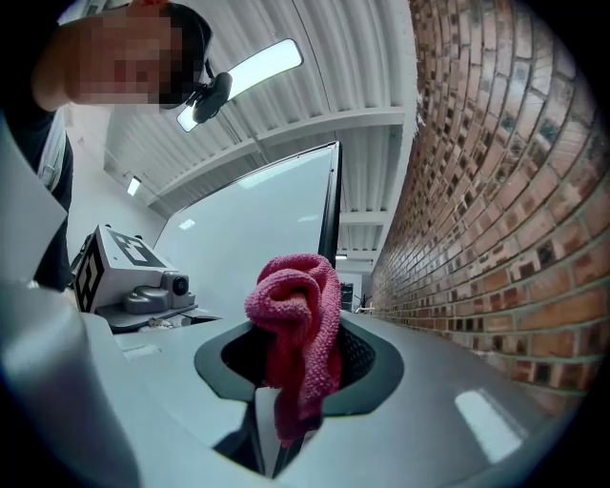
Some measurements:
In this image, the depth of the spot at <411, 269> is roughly 914 mm.
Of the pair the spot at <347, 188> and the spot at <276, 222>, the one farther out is the spot at <347, 188>.
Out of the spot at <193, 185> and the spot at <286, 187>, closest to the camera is the spot at <286, 187>.
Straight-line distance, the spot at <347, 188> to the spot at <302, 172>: 1690 mm.
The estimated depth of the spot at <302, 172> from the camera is 265 mm.
